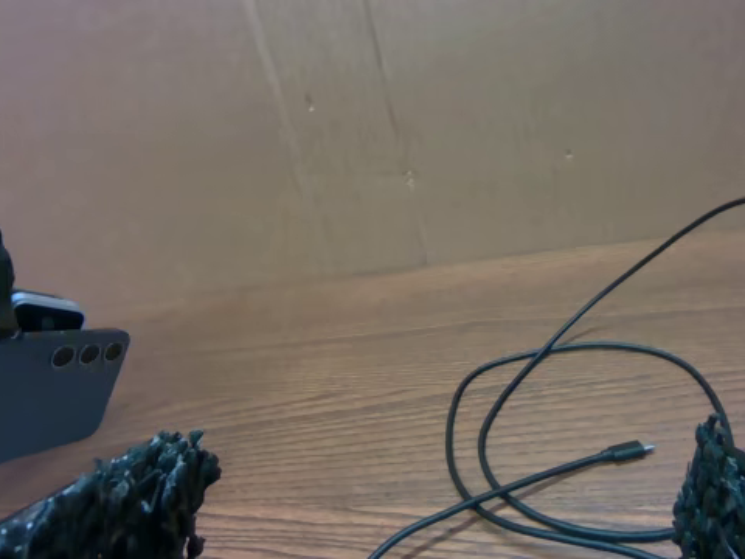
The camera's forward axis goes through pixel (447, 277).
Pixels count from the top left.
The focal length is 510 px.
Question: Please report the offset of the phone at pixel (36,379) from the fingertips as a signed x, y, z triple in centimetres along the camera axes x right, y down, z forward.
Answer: (-23.1, 2.3, 18.6)

